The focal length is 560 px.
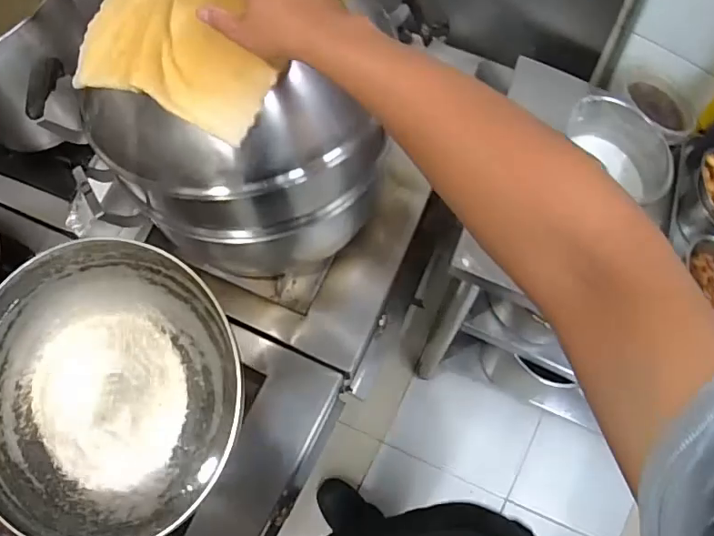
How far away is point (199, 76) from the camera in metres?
0.514

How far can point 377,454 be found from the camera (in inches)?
55.61

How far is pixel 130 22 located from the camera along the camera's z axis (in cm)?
51.4

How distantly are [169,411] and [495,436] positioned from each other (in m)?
1.079

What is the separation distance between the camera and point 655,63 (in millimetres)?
780

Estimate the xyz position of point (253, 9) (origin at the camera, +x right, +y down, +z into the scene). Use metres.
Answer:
(-0.074, -0.213, 0.420)

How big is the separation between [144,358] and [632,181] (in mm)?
757

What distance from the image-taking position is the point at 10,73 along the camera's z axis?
26.09 inches

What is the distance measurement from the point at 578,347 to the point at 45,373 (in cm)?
46.0

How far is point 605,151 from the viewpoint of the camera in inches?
32.12

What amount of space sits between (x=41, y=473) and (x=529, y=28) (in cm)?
102.6

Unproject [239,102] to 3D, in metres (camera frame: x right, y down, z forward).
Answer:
(-0.108, -0.164, 0.522)

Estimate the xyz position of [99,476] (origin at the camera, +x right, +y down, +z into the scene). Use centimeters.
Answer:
(-22.7, 18.6, 43.8)

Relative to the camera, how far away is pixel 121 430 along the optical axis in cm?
45.7

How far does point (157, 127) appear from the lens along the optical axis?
1.999 feet

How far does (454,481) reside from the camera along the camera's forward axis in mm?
1336
